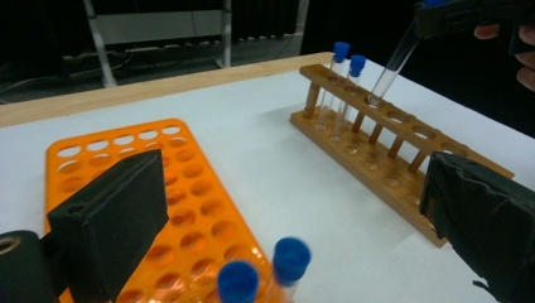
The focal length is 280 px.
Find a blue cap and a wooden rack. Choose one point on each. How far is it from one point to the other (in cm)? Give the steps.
Blue cap: pixel (292, 256), depth ≈ 11.8 cm
Wooden rack: pixel (390, 176), depth ≈ 31.4 cm
Offset across the image ≈ 13.2 cm
Depth offset = 31.4 - 11.8 = 19.6 cm
Distance = sqrt(offset across the image^2 + depth offset^2) = sqrt(13.2^2 + 19.6^2) = 23.6 cm
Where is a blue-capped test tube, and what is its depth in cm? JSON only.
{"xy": [341, 46], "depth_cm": 30.8}
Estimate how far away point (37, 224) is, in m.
0.236
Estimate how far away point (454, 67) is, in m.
0.911
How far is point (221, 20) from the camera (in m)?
1.775
